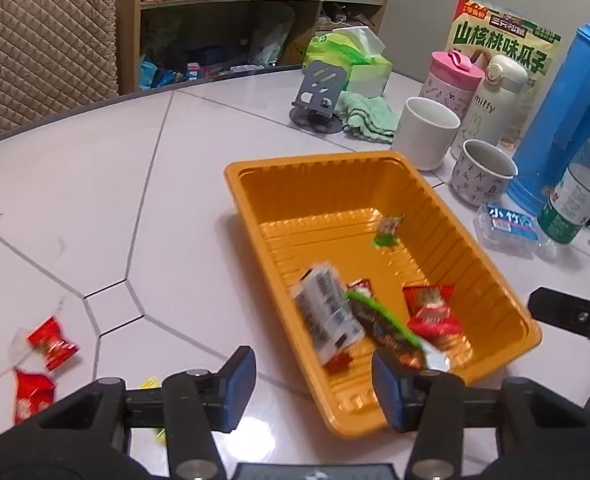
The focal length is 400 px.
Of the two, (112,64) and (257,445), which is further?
(112,64)

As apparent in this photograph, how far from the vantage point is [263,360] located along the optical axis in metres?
0.327

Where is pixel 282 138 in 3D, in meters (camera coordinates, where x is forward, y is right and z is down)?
(0.564, -0.018, -0.145)

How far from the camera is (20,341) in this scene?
0.288 meters

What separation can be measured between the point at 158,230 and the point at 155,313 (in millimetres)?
103

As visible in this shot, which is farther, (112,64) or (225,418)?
(112,64)

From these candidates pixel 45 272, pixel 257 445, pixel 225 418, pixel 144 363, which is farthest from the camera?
pixel 45 272

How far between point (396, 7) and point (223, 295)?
1328 millimetres

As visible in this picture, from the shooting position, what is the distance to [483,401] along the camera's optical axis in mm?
86

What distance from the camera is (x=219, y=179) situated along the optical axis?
477 millimetres

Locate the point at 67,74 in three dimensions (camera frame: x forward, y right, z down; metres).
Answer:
(0.946, -0.654, -0.474)

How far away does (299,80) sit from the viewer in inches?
28.29

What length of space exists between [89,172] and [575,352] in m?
0.630

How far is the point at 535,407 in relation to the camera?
7.6 cm

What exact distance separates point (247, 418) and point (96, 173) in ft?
1.128

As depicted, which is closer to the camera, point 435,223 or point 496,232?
point 435,223

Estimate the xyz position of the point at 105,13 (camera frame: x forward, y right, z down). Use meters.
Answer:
(0.903, -0.532, -0.631)

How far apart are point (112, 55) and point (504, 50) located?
3.292 ft

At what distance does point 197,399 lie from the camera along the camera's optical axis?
3.43 inches

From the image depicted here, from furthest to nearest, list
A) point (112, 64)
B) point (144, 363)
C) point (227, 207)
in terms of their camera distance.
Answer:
1. point (112, 64)
2. point (227, 207)
3. point (144, 363)

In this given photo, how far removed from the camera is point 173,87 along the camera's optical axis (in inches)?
24.66

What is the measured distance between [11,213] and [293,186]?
33.2cm

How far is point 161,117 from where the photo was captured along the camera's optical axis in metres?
0.556
